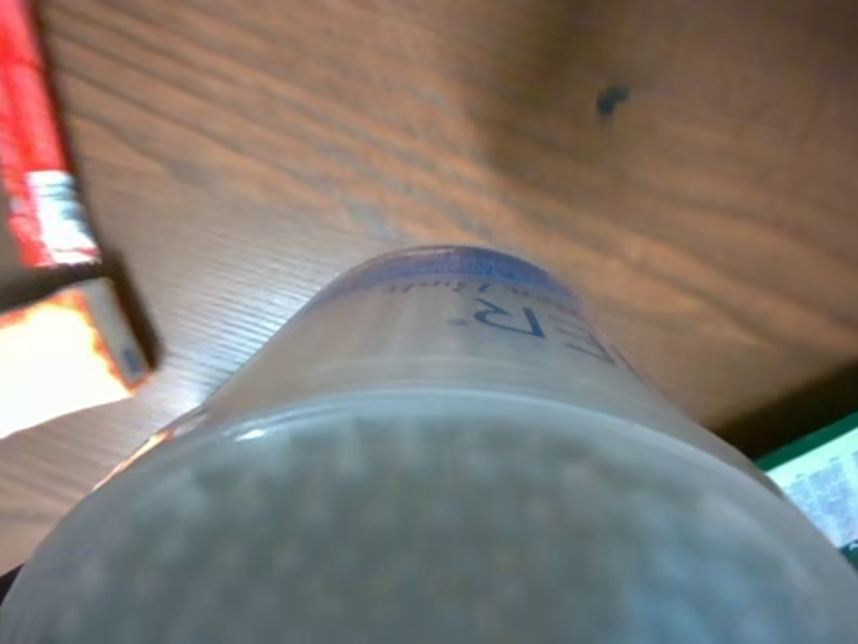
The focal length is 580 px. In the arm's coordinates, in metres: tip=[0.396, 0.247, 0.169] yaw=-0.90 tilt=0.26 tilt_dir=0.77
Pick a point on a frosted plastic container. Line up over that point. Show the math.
Frosted plastic container: pixel (437, 482)
Going straight down, the gripper lands at: (441, 331)
Error right in the picture ≈ 0.002 m
Error up in the picture ≈ 0.030 m (measured in the arm's xy plane; from this camera angle, the point appears below the landing spot)
Picture right, in the arm's axes = (cos(yaw), sin(yaw)) = (cos(-0.90), sin(-0.90)) = (0.622, -0.783)
Picture up, in the arm's axes = (-sin(yaw), cos(yaw)) = (0.783, 0.622)
Move = error right × picture right + error up × picture up = 0.002 × (0.622, -0.783) + 0.030 × (0.783, 0.622) = (0.025, 0.017) m
Target = tip + move = (0.396, 0.247) + (0.025, 0.017) = (0.421, 0.264) m
Length of the move = √(0.025² + 0.017²) = 0.030 m
Lined up before the move (within 0.02 m)? 0.030 ≥ 0.02, so no
